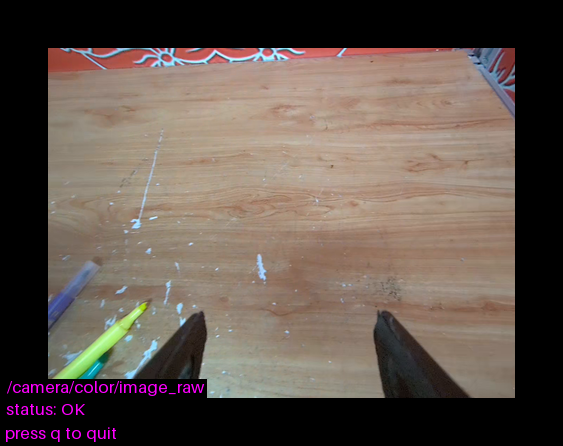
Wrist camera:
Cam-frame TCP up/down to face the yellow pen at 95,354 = down
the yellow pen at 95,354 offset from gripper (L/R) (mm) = left: 178
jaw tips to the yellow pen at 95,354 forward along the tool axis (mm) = 72
